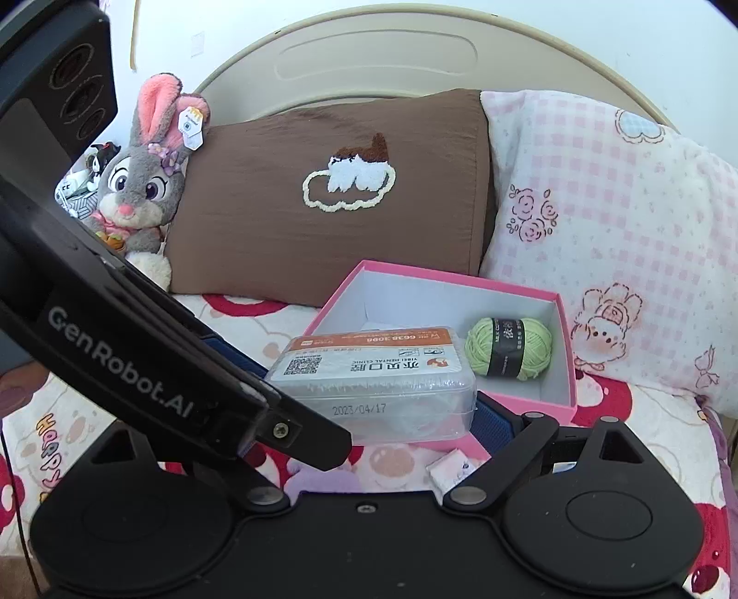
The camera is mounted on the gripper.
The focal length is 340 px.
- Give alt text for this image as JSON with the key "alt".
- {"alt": "Black gripper holding a clear plastic case above a bed with pillows, a plush rabbit and a box of green yarn"}
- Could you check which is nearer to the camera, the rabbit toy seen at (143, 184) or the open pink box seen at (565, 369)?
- The open pink box.
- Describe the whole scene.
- A black gripper holds a clear plastic case with an orange and white label above a bed. Behind it are an open pink-edged box with a ball of green yarn inside, a brown pillow and a white patterned pillow. A grey plush rabbit with pink ears sits on the left by the headboard.
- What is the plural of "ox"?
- Oxen
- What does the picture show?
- A black gripper holds a clear plastic case over a bed with pillows, a plush rabbit and an open box containing green yarn.
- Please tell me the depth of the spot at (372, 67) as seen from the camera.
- 0.483 m.
